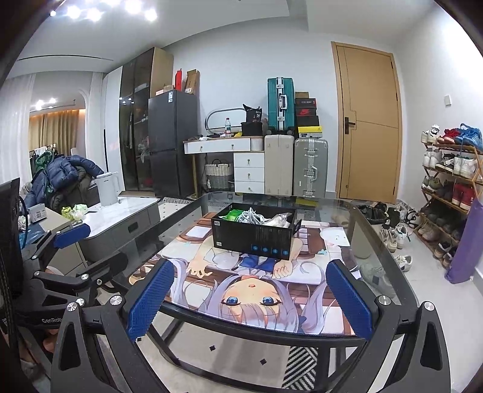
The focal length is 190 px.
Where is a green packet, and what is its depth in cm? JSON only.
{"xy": [232, 216], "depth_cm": 41.9}
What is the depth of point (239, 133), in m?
1.877
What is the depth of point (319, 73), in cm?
172.0
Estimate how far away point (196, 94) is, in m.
2.193
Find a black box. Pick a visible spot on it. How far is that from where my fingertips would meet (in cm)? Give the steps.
Where the fingertips would meet: pixel (251, 260), depth ≈ 12.9 cm
Black box: pixel (262, 240), depth ≈ 36.9 cm
Ahead = object depth - fingertip depth = 36.9 - 12.9 = 24.0 cm
Right of the fingertips ≈ 2.3 cm
Down from the fingertips ≈ 2.6 cm
Total distance = sqrt(ahead^2 + right^2 + down^2) = sqrt(24.0^2 + 2.3^2 + 2.6^2) = 24.2 cm
